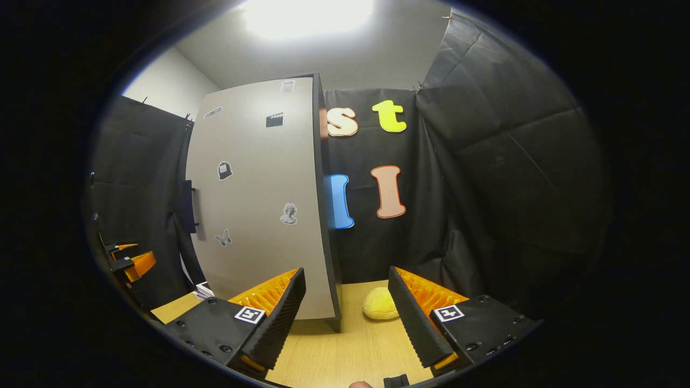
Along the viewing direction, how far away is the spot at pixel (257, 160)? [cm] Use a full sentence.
The estimated depth of the spot at pixel (257, 160) from the camera is 35.9 cm.
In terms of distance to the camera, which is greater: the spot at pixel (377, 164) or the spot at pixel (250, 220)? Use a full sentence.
For the spot at pixel (377, 164) versus the spot at pixel (250, 220), the deeper object is the spot at pixel (377, 164).
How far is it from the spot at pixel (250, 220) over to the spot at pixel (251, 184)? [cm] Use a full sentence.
The estimated distance from the spot at pixel (251, 184) to the spot at pixel (250, 220) is 9.4 cm.
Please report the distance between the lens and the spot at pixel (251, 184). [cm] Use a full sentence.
From the viewpoint of this photo, the spot at pixel (251, 184) is 35.6 cm away.
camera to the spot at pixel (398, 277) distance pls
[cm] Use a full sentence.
The spot at pixel (398, 277) sits 11.9 cm from the camera.
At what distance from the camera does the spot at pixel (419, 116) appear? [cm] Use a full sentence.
Measured from the camera, the spot at pixel (419, 116) is 96.0 cm away.
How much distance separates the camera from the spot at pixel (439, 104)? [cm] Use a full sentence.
The spot at pixel (439, 104) is at a depth of 69.1 cm.
